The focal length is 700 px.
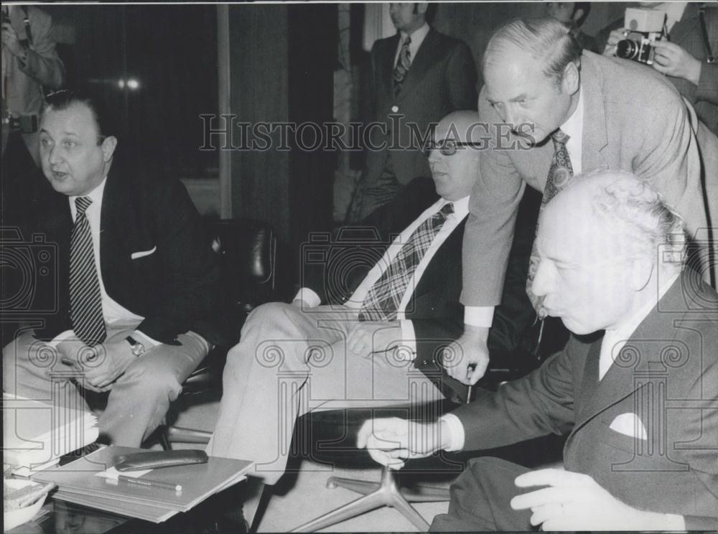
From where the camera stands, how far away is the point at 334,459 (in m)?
2.31

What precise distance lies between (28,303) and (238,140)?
0.85 meters

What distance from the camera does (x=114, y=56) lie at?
7.51 feet

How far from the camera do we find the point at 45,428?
1.67 m

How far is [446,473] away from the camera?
7.93 feet

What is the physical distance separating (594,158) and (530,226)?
11.9 inches

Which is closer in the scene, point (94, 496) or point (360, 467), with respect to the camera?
point (94, 496)

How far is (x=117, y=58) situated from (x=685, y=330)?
188 centimetres

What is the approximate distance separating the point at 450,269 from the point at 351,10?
0.89m

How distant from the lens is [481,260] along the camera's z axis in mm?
2178

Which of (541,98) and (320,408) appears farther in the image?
(320,408)

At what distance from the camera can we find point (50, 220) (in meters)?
2.28

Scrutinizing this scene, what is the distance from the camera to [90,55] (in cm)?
226

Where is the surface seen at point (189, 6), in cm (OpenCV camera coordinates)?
(-55, -85, 229)

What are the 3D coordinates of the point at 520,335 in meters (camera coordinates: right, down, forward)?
(0.50, 0.21, 2.16)

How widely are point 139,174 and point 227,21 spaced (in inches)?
23.3

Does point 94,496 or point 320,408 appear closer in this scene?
point 94,496

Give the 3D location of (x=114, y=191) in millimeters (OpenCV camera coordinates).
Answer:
(-829, -257, 2389)

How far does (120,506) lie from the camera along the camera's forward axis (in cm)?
141

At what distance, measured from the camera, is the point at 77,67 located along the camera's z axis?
2.26m

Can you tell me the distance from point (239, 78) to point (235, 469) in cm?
136

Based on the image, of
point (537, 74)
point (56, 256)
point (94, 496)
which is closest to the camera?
point (94, 496)

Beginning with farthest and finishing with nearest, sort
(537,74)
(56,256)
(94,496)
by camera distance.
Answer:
(56,256)
(537,74)
(94,496)
